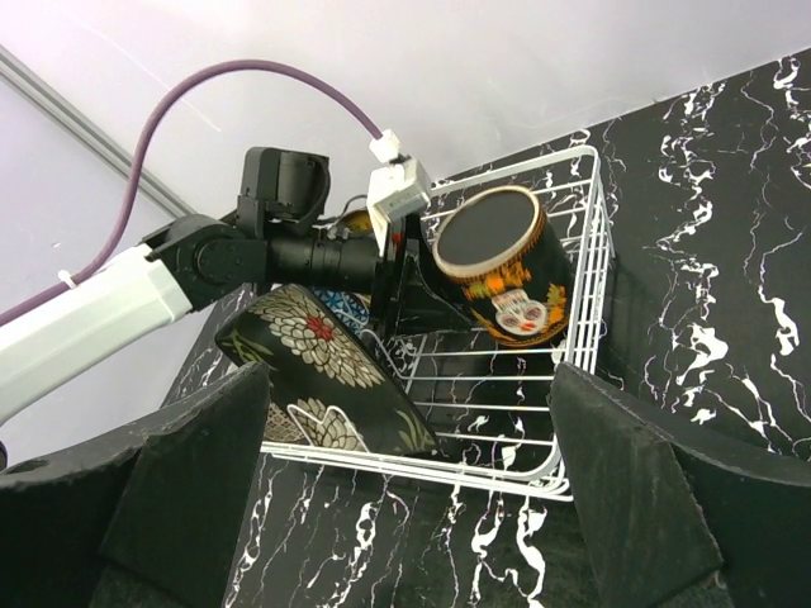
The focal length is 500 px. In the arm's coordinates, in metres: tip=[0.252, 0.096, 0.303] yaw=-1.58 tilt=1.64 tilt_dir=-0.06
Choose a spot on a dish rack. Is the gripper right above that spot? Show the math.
Dish rack: at (499, 446)
Spot straight below the gripper: (655, 599)
Offset right in the picture: about -0.091 m
Offset up in the picture: about 0.139 m
Picture right, in the arm's axes = (cos(yaw), sin(yaw)) = (cos(-1.58), sin(-1.58)) = (-0.009, -1.000)
Picture up, in the arm's axes = (-sin(yaw), cos(yaw)) = (1.000, -0.009)
Move = offset right * picture right + offset up * picture up = -0.091 * (-0.009, -1.000) + 0.139 * (1.000, -0.009) = (0.140, 0.090) m
Target = tip + move = (0.252, 0.096) + (0.140, 0.090) = (0.392, 0.186) m
Length of the move = sqrt(0.140^2 + 0.090^2) = 0.166 m
Lined up (within 0.02 m)? 0.166 >= 0.02, so no
